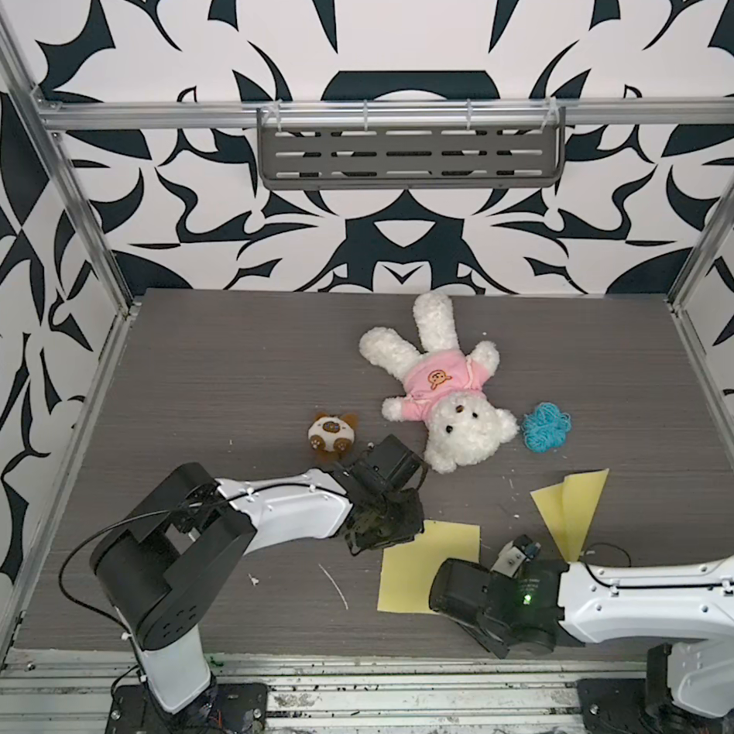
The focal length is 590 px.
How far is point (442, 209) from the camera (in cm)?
111.1
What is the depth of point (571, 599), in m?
0.56
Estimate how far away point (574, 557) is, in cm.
88.0
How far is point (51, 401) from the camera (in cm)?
101.2
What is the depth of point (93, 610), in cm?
49.0
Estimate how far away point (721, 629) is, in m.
0.47
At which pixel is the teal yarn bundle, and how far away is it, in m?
(546, 430), 1.000 m
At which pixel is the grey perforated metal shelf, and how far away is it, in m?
(359, 145), 0.947 m
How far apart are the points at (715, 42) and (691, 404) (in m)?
0.60
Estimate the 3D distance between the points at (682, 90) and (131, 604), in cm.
104.0
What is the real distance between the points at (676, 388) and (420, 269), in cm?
54.6
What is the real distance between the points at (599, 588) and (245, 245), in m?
0.89
